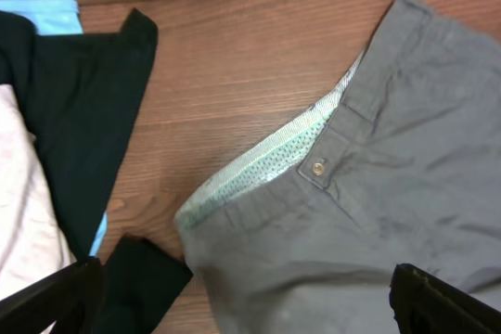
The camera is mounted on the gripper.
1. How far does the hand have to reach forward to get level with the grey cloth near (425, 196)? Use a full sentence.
Counting only the direction the gripper points, the grey cloth near (425, 196) is ahead of the jaw tips by 0.257 meters.
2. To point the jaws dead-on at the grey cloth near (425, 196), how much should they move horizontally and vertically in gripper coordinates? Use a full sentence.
To line the gripper up with the grey cloth near (425, 196) in its own frame, it should move 0.224 meters right and 0.129 meters down.
